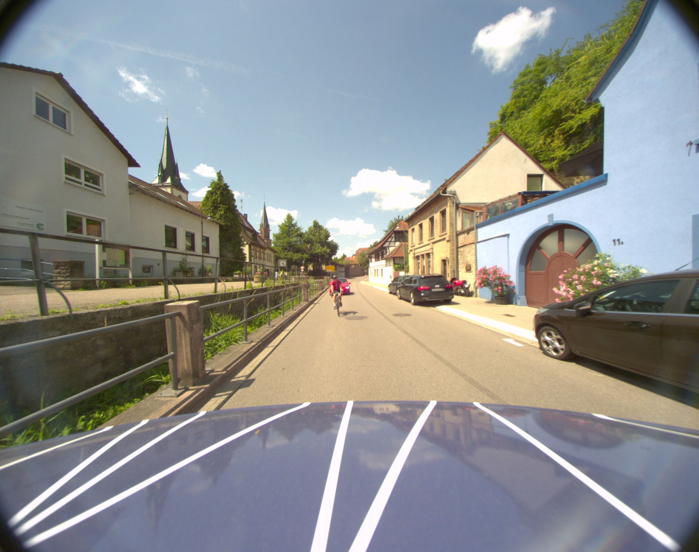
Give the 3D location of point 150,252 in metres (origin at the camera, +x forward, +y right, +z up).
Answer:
(18.18, -14.82, 1.92)

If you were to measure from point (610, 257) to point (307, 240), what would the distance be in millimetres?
54880

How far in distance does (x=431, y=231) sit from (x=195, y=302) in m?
17.7

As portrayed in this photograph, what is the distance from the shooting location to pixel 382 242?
35.6m

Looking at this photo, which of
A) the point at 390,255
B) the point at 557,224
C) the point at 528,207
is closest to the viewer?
the point at 557,224

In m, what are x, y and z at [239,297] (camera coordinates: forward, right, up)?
(7.85, -3.55, -0.61)

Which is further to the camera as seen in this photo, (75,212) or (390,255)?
(390,255)

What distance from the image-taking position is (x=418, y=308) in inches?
451

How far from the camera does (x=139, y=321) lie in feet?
13.2

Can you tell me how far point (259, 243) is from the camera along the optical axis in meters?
39.8

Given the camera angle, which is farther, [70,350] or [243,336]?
[243,336]

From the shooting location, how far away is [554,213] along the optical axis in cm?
838

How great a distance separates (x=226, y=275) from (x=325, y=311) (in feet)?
70.2

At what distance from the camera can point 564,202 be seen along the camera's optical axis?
797 centimetres

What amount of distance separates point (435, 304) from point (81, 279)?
13.9 metres

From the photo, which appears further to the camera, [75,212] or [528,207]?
[75,212]

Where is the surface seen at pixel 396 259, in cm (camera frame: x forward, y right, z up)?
(3128, 581, 250)

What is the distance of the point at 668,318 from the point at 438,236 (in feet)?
51.9

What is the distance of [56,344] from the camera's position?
9.39 ft

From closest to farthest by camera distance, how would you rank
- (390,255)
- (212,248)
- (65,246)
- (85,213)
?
(65,246)
(85,213)
(212,248)
(390,255)

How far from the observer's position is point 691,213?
502 cm

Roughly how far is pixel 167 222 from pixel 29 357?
21.4 metres

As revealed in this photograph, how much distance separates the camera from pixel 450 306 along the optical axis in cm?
1140
